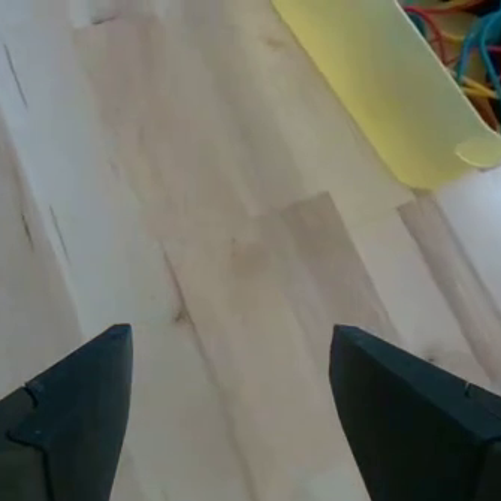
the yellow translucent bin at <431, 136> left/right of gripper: Right.
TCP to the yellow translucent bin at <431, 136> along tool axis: 12.2 centimetres.
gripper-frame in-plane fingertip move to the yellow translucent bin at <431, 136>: Right by 9.2 centimetres / up by 3.6 centimetres.
